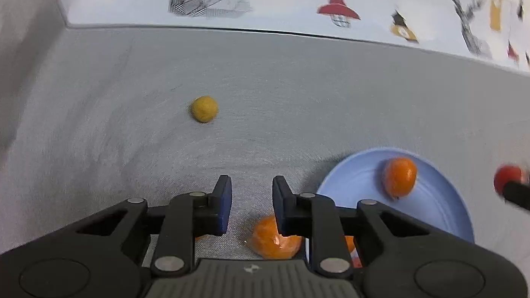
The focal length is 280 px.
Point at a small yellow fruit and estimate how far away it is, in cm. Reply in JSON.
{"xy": [204, 107], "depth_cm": 27.7}
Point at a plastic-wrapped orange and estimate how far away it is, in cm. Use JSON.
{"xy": [265, 241], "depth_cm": 20.0}
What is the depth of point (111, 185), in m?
0.226
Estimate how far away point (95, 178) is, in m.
0.226
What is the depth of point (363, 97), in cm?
34.6
